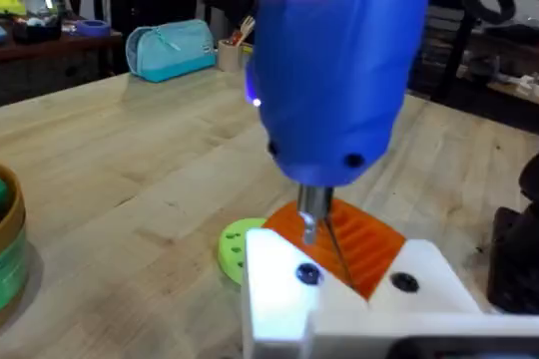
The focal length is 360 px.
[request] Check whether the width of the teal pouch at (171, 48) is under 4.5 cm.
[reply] No.
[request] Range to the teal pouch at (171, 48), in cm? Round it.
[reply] It's about 83 cm away.
